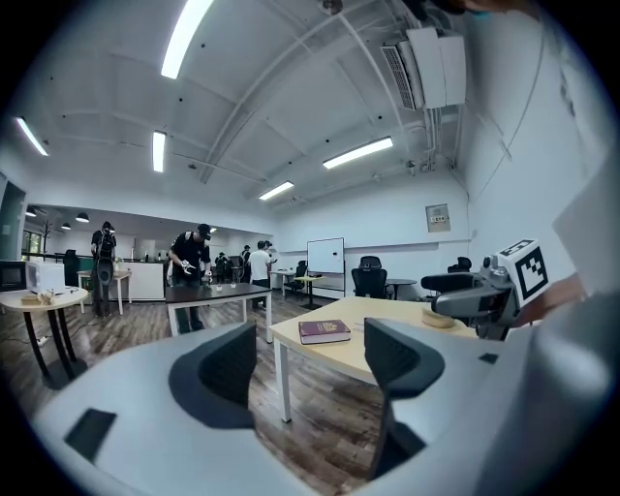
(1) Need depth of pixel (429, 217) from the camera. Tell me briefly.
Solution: I'd say 8.0 ft.
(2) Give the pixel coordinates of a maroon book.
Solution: (324, 330)
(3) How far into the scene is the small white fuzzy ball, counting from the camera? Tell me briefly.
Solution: This photo doesn't show any small white fuzzy ball.
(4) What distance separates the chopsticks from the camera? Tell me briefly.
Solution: I can't see the chopsticks here.
